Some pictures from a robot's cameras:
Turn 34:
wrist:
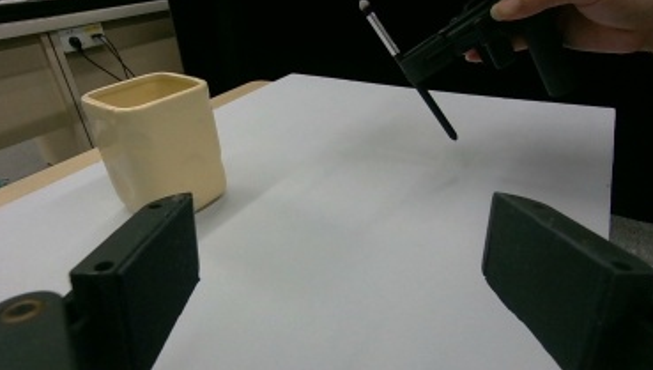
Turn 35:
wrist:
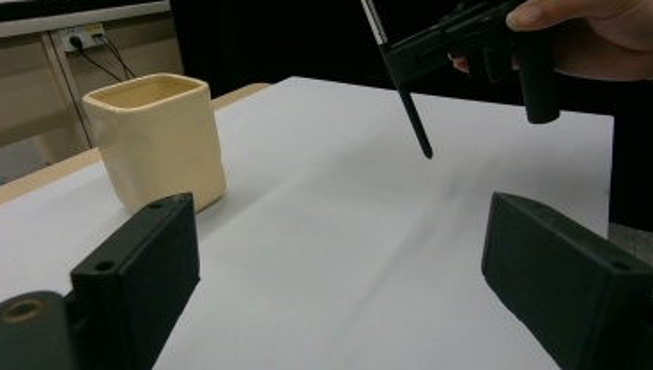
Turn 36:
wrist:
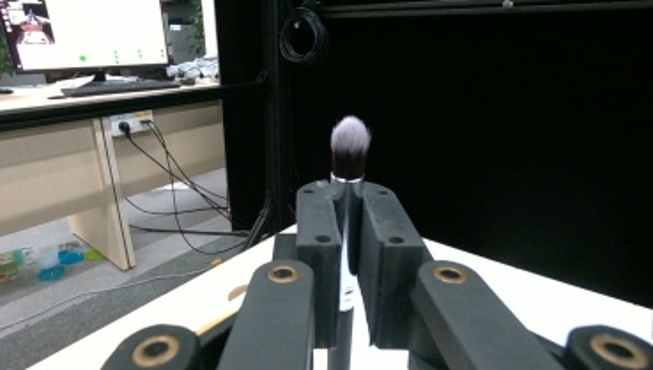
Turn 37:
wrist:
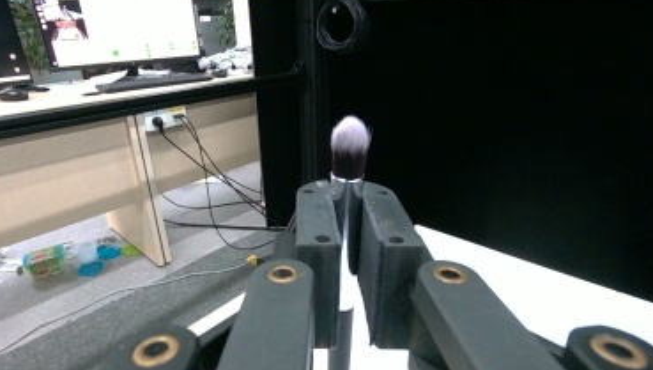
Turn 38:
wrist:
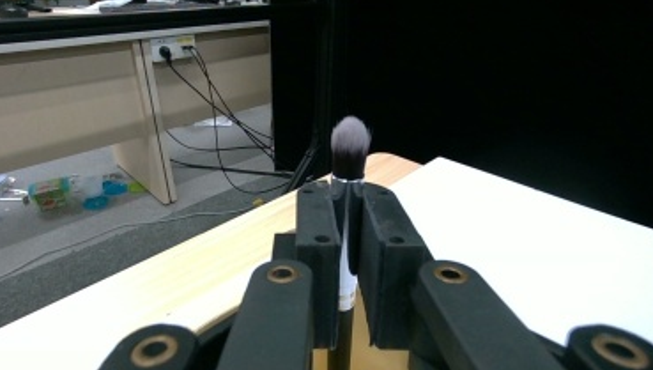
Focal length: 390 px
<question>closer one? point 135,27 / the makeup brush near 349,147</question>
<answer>makeup brush near 349,147</answer>
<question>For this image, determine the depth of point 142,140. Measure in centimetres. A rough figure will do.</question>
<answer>153</answer>
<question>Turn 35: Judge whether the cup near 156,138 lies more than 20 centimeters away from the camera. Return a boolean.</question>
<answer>True</answer>
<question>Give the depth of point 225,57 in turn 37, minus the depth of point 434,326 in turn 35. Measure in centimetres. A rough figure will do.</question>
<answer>154</answer>
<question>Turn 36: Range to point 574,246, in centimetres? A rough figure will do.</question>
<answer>105</answer>
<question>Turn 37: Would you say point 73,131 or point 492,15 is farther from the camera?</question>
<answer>point 73,131</answer>
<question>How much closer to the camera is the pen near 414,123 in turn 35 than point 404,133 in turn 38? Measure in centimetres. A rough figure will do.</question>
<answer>97</answer>
